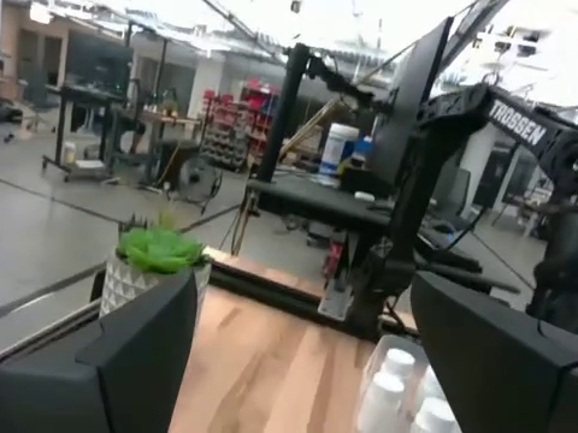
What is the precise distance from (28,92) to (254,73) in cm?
277.6

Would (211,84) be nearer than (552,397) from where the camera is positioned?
No

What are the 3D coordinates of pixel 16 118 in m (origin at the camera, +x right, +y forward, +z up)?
(-3.335, 4.582, 1.202)

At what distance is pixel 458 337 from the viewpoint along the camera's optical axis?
0.086 m

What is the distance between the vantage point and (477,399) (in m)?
0.080

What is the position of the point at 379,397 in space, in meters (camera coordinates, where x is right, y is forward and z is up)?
(0.123, 0.530, -0.246)

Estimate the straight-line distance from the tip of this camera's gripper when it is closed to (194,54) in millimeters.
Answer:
5281

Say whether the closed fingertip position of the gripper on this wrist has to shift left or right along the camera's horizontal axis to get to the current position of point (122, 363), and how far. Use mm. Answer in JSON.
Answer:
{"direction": "left", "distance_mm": 32}

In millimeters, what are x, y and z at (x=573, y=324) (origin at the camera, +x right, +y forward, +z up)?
(267, 374, -101)

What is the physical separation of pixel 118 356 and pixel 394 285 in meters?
0.639

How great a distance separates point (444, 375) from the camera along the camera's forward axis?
0.091m

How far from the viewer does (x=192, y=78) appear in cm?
485.3

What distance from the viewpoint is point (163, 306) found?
81 millimetres

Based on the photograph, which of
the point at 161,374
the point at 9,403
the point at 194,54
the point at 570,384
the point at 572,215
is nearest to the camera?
the point at 9,403

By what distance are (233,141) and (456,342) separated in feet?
15.033

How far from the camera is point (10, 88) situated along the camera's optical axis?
14.855ft

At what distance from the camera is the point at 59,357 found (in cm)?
5.8

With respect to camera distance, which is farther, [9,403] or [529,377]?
[529,377]

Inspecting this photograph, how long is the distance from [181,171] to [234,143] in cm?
69.6

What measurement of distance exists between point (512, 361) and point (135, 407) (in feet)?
0.222

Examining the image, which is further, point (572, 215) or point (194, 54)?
point (194, 54)

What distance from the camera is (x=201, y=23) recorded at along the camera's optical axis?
4755 mm

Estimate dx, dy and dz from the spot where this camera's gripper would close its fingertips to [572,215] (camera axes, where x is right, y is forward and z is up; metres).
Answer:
(0.285, 0.300, 0.021)

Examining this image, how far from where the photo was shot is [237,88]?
493.4cm

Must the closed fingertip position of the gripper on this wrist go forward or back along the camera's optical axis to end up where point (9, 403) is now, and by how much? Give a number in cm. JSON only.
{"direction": "back", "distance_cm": 7.1}

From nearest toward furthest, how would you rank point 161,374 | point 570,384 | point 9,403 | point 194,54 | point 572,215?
point 9,403
point 570,384
point 161,374
point 572,215
point 194,54

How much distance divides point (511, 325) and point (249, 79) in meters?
5.192
